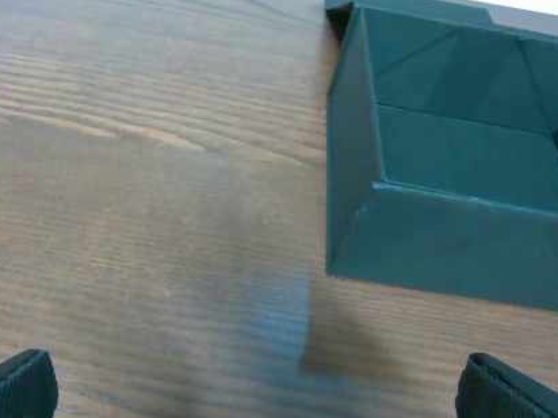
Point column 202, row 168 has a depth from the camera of 29cm.
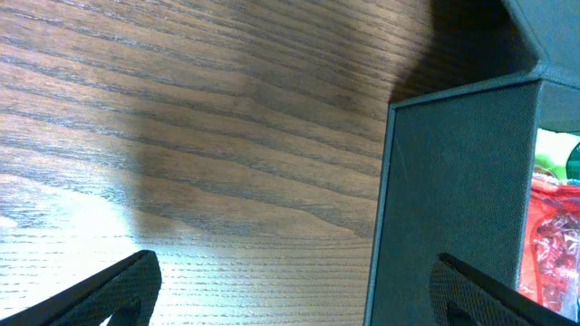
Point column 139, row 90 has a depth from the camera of 13cm.
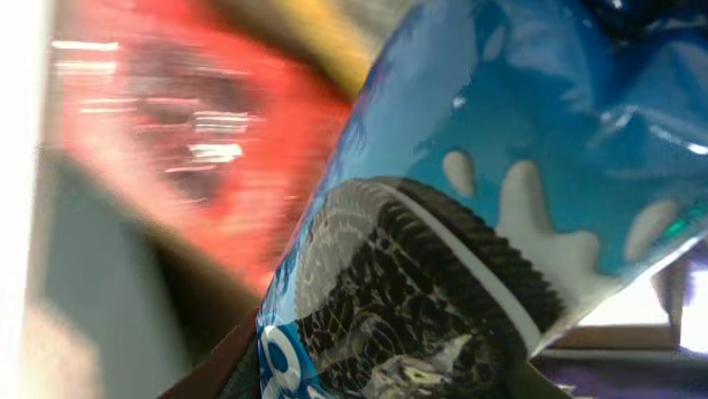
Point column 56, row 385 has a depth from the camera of 42cm.
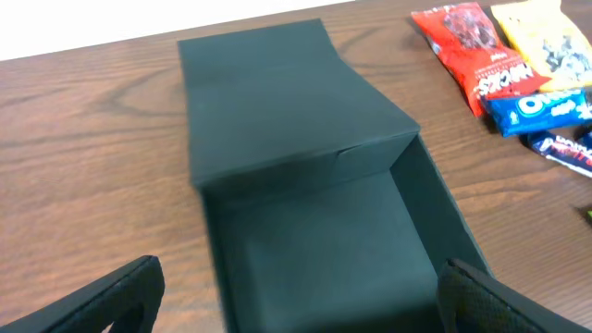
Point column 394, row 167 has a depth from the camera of 32cm.
